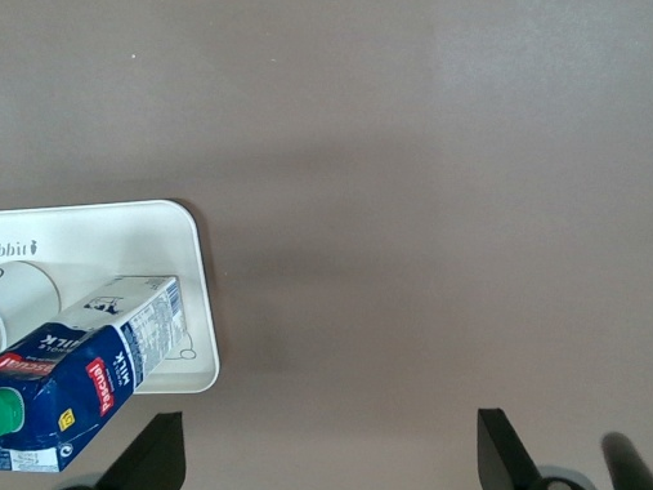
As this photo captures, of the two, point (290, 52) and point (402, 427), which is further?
point (402, 427)

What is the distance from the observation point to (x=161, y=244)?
53.4 cm

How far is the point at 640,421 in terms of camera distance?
501 millimetres

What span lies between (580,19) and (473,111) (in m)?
0.12

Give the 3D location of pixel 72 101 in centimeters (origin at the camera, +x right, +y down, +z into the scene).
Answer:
(-25.3, -14.4, 51.3)

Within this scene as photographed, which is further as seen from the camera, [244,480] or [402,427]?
[244,480]

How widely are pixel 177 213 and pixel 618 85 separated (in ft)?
1.44

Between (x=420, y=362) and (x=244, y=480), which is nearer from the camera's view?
(x=420, y=362)

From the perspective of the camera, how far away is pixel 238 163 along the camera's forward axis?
0.50 m

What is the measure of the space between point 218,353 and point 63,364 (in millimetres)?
192

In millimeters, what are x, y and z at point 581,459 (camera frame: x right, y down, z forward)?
(278, 235, 525)

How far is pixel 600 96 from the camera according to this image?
16.71 inches

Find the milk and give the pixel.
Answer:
(71,377)

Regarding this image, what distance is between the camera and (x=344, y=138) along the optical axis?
47.5cm

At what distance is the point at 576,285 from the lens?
18.66 inches

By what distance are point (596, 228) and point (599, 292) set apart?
0.213ft

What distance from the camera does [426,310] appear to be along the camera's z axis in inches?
19.98

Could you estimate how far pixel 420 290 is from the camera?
1.652 ft
